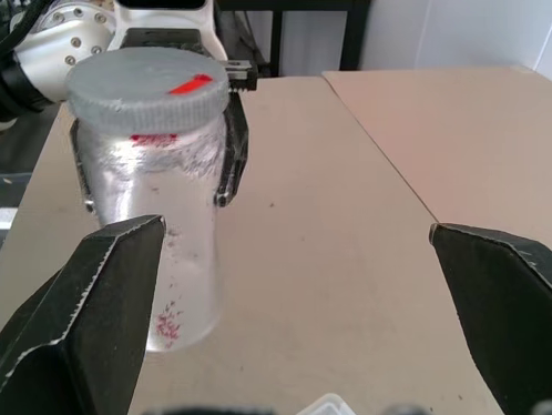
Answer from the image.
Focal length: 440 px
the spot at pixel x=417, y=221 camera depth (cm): 42
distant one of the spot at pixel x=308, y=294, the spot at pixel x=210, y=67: spot at pixel x=308, y=294
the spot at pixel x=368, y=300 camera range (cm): 34
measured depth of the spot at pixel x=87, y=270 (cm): 7
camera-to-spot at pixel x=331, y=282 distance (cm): 35
